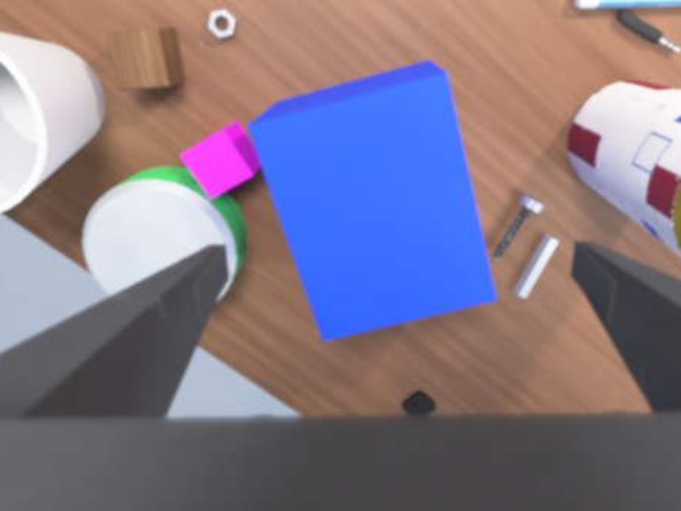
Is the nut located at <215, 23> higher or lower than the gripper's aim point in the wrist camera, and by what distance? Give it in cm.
In the gripper frame, the vertical correction needed to align with the nut located at <215, 23> is 6 centimetres up.
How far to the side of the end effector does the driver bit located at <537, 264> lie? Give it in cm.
The arm's lateral step to align the jaws with the driver bit located at <537, 264> is 9 centimetres right.
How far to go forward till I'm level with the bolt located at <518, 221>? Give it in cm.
The fingertips would draw level with the bolt located at <518, 221> after a forward move of 16 centimetres.
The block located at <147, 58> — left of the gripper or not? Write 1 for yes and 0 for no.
1
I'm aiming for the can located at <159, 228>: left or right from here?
Aligning the TCP with the can located at <159, 228> requires a shift to the left.
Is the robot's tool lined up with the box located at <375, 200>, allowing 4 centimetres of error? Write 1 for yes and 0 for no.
1
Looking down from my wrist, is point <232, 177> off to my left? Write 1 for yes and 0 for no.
1
